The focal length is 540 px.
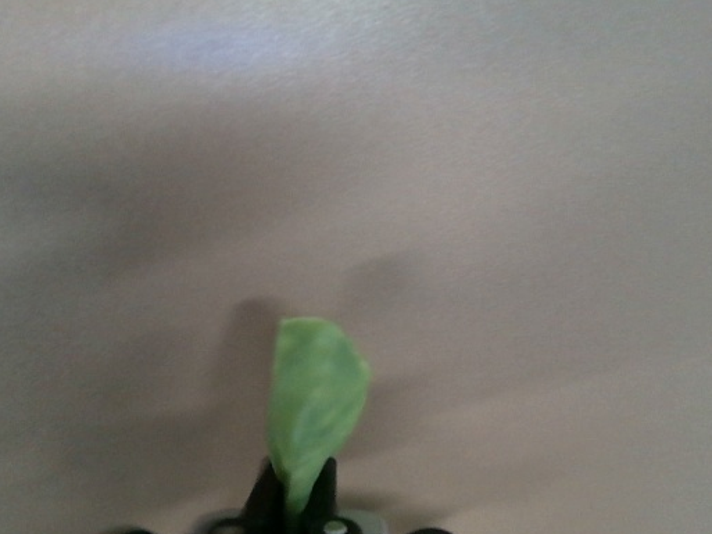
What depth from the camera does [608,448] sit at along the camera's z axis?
0.667 feet

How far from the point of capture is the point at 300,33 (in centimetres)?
13.5

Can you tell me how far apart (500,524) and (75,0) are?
0.217 metres

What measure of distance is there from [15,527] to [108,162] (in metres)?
0.123

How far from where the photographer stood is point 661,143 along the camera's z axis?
16.6 centimetres

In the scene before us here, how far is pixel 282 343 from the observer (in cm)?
15.3

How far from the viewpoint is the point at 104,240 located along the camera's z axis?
141 millimetres

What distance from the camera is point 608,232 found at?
172 mm

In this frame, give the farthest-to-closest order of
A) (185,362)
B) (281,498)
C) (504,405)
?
(504,405), (185,362), (281,498)

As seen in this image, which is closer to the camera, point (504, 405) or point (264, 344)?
point (264, 344)

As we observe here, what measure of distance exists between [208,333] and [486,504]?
0.123 m

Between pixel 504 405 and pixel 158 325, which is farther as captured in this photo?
pixel 504 405

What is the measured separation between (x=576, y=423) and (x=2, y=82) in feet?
0.673

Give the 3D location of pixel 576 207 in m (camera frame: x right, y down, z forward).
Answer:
(0.067, -0.018, 0.167)

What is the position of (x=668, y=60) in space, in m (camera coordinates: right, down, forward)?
(0.089, -0.059, 0.158)

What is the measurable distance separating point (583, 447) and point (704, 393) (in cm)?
5.0

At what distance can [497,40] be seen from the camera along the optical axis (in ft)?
0.479

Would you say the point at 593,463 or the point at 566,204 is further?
the point at 593,463

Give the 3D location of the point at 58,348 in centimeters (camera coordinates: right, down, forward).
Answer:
(-8.5, 2.3, 14.8)

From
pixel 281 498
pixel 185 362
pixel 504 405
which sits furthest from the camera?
pixel 504 405

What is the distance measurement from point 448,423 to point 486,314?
0.135 feet

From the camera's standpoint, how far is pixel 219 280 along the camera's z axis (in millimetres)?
151

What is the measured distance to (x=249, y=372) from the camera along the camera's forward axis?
0.162m
